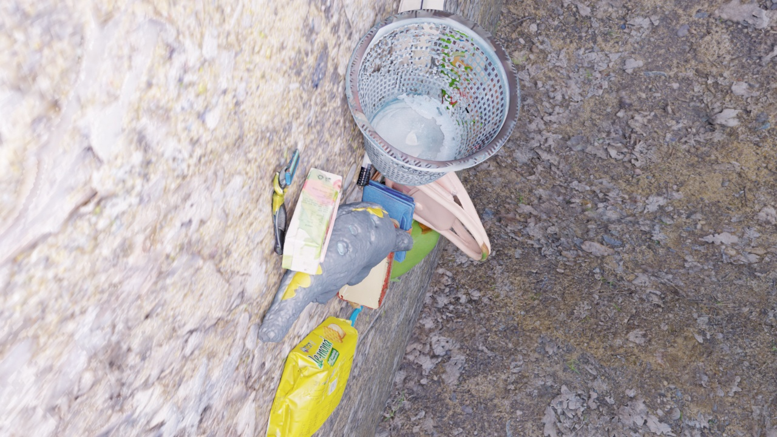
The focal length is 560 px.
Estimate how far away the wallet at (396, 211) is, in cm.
99.4
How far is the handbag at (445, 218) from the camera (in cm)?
100.6
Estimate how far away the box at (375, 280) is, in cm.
97.0
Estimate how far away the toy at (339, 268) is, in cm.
76.4
